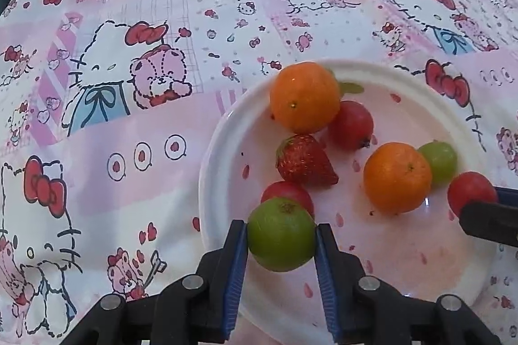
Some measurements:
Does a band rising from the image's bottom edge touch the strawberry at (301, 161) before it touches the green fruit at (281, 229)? no
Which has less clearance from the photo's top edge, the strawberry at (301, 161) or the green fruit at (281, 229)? the strawberry
